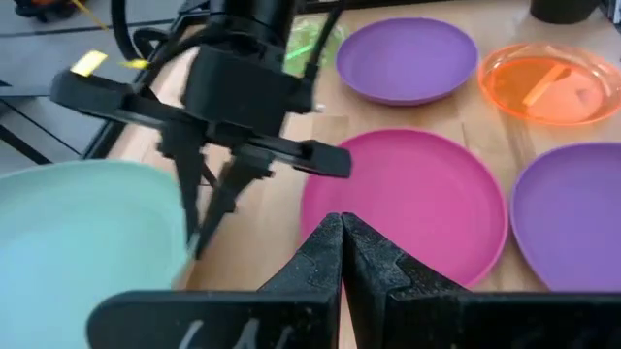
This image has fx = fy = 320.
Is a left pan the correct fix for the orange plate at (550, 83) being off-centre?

no

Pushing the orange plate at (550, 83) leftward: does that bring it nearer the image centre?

yes

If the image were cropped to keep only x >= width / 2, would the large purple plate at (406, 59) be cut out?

no

